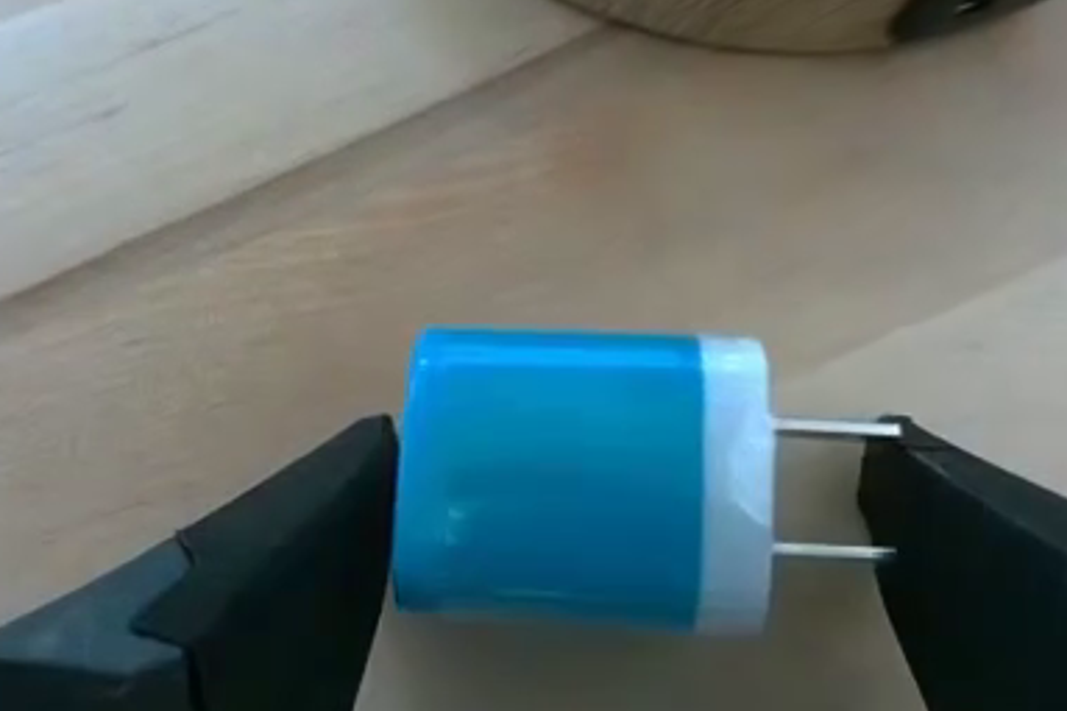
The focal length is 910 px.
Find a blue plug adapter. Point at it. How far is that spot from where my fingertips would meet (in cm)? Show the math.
Where the fingertips would meet: at (629, 457), depth ≈ 11.0 cm
Blue plug adapter: at (580, 480), depth ≈ 8.0 cm
Forward = object depth - fingertip depth = 8.0 - 11.0 = -3.0 cm
Right of the fingertips ≈ -0.7 cm
Down from the fingertips ≈ -0.3 cm
Distance = sqrt(forward^2 + right^2 + down^2) = sqrt((-3.0)^2 + (-0.7)^2 + (-0.3)^2) = 3.1 cm
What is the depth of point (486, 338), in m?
0.089
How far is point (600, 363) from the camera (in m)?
0.087
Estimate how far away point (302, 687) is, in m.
0.076
